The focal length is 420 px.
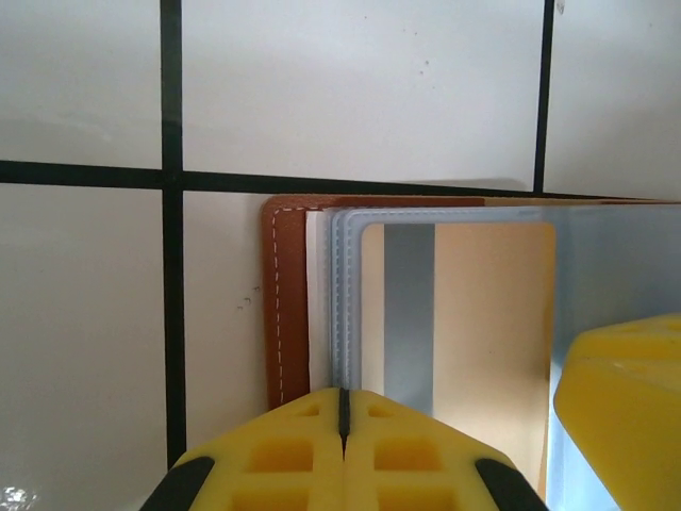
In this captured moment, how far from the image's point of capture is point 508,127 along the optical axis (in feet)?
0.380

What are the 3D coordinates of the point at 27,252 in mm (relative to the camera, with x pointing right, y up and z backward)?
(-57, 1, -76)

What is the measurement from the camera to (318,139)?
9.5 centimetres

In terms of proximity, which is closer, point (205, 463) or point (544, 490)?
point (205, 463)

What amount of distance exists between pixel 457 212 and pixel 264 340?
5.4 cm

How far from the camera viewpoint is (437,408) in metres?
0.104

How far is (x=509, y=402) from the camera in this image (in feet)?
0.367

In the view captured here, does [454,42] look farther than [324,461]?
Yes

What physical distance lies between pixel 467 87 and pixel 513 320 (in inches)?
2.44

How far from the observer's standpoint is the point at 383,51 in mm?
99

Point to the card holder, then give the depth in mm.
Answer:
(285, 309), 92 mm

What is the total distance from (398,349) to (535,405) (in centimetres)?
4.8

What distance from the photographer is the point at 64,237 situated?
0.078 metres

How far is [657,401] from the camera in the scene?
7.8 cm

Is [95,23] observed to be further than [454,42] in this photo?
No

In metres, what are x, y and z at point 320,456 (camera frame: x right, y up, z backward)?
(-0.003, -0.030, -0.064)

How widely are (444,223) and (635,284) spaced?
74 millimetres

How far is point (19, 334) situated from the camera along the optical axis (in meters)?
0.076
